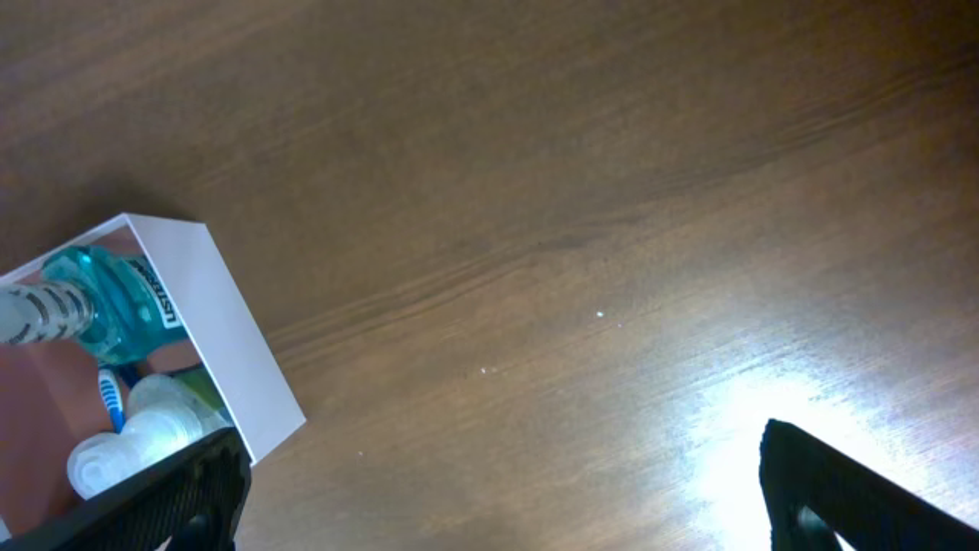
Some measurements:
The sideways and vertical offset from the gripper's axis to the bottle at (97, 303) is 22.5 cm to the left and 6.2 cm down.
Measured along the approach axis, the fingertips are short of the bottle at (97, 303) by 17.8 cm.
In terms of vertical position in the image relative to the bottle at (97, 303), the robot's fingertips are further down.
